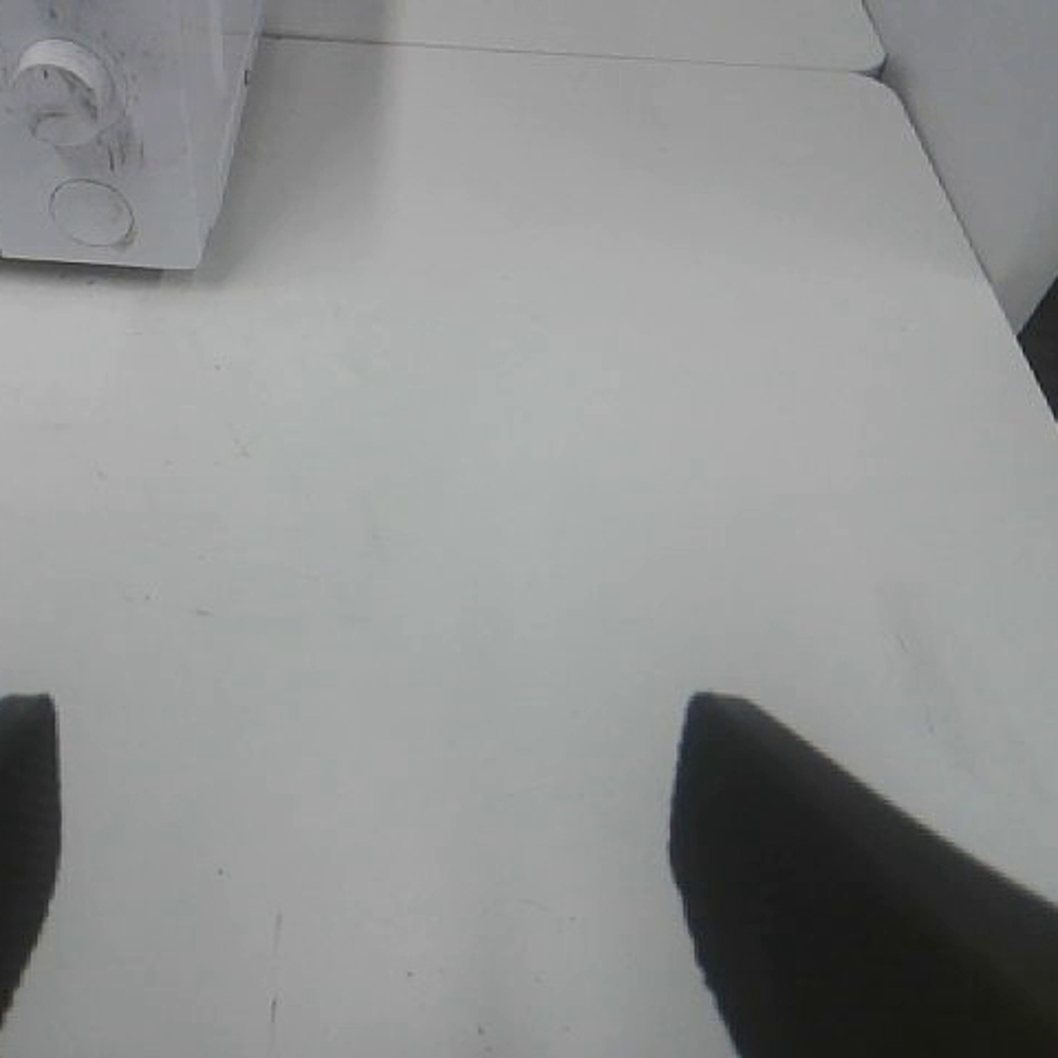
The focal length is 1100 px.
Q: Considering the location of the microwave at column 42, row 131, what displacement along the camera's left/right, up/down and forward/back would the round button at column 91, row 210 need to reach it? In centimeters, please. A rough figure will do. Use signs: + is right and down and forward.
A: (-1, -2, -5)
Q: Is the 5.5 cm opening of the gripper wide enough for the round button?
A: yep
